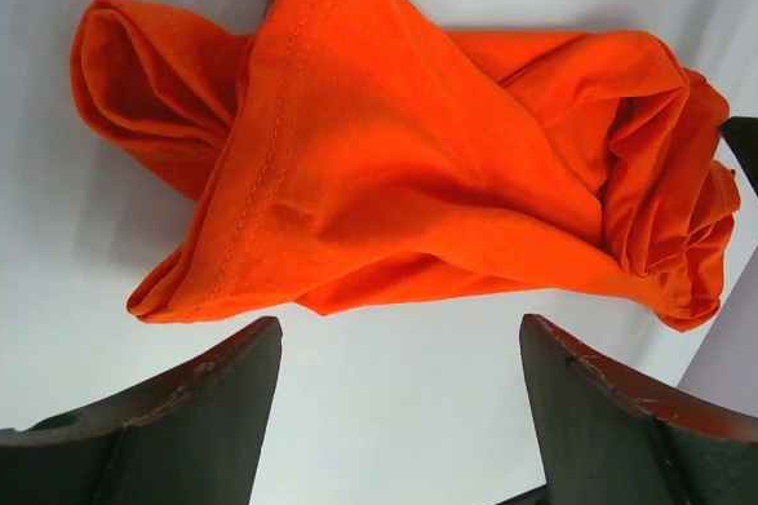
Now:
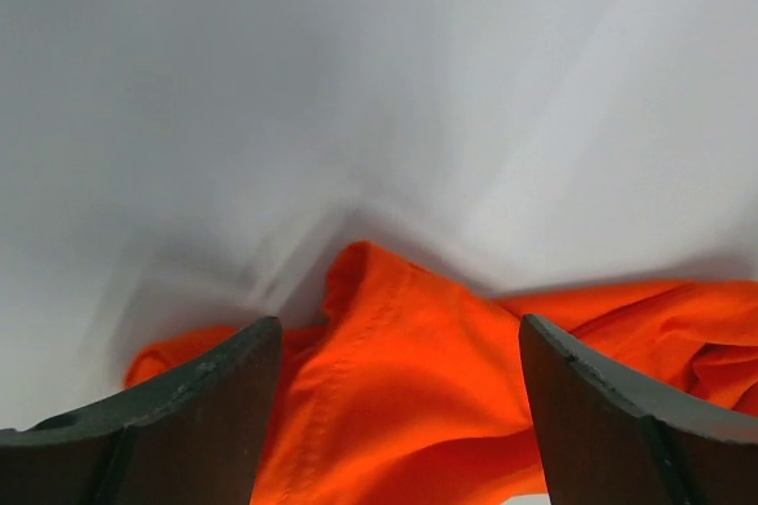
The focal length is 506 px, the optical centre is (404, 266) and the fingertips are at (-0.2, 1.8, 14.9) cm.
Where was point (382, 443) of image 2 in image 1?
[353, 135]
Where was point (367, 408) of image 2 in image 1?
[330, 93]
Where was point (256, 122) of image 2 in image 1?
out of view
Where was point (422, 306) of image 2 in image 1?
out of view
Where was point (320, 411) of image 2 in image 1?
[285, 82]
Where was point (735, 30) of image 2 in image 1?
out of view
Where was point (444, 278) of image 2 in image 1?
out of view
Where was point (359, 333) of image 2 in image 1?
out of view
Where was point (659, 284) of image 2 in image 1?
[565, 34]
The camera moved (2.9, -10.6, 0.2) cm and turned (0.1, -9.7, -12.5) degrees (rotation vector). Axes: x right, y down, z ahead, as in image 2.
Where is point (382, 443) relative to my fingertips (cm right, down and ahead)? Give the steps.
In image 1: (353, 135)
Lens distortion: small
Corrected for the turn = (353, 135) rotated by (-0.1, 9.7, 12.5) degrees = (468, 137)
Disparity in y = 137 − 443 = -306 px
Pixels from centre = 137 − 266 = -129 px
Depth = (focal length × move down − pixels from centre × move ahead) / disparity = (506 × (-10.6) − (-129) × 0.2) / (-306) = (-5363.6 − (-25.8)) / (-306) = -5337.8 / (-306) = 17.4 cm
Right of the camera = (x − centre x) × depth / focal length = (382 − 404) × 17.4 / 506 = -0.8 cm
Down from the camera = (y − centre y) × depth / focal length = (443 − 266) × 17.4 / 506 = 6.1 cm
From the fingertips = (right, down, depth) − fingertips = (-0.8, 6.1, 17.4) − (-0.2, 1.8, 14.9) = (-0.6, 4.3, 2.5) cm
Between the fingers? no
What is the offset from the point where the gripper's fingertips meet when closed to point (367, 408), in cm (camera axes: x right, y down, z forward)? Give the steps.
In image 1: (330, 93)
Lens distortion: small
Corrected for the turn = (330, 93) rotated by (-0.1, 9.7, 12.5) degrees = (454, 92)
Disparity in y = 92 − 408 = -316 px
Pixels from centre = 92 − 266 = -174 px
Depth = (focal length × move down − pixels from centre × move ahead) / disparity = (506 × (-10.6) − (-174) × 0.2) / (-316) = (-5363.6 − (-34.8)) / (-316) = -5328.8 / (-316) = 16.9 cm
Right of the camera = (x − centre x) × depth / focal length = (367 − 404) × 16.9 / 506 = -1.2 cm
Down from the camera = (y − centre y) × depth / focal length = (408 − 266) × 16.9 / 506 = 4.7 cm
From the fingertips = (right, down, depth) − fingertips = (-1.2, 4.7, 16.9) − (-0.2, 1.8, 14.9) = (-1.0, 2.9, 2.0) cm
Between the fingers? no
